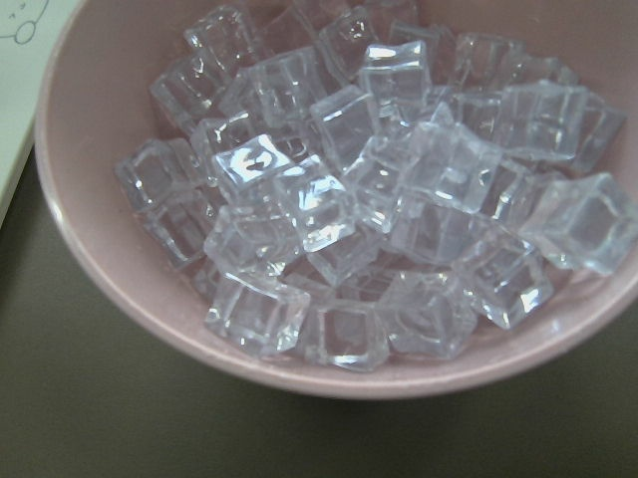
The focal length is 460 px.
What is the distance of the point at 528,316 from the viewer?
14.6 centimetres

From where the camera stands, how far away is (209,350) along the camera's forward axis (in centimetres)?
11.0

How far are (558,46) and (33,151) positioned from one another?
260 mm

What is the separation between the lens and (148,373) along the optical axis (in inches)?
8.01

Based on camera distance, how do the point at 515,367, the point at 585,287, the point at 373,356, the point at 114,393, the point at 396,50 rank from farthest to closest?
the point at 114,393, the point at 396,50, the point at 373,356, the point at 585,287, the point at 515,367

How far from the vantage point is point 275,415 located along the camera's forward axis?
0.193 meters

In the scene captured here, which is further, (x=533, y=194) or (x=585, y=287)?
(x=533, y=194)

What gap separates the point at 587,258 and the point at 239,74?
148 millimetres

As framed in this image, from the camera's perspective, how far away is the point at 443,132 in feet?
0.492

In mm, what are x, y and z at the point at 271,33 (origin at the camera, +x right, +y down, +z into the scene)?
(-21, -93, 207)

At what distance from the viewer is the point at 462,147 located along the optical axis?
15.1cm

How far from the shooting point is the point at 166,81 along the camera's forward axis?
19.2 centimetres

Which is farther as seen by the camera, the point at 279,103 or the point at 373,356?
the point at 279,103

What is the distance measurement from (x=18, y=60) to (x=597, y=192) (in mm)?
314

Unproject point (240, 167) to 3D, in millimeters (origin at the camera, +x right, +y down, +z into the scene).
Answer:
(-29, -27, 169)

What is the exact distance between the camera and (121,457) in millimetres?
191

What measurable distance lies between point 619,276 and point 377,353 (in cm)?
7.4

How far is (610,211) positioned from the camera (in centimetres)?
13.0

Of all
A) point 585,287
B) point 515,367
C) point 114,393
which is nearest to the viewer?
point 515,367

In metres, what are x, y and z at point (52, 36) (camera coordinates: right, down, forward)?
(-0.165, -0.127, 0.285)

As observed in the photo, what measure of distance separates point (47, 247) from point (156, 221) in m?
0.091

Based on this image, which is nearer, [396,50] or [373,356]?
[373,356]
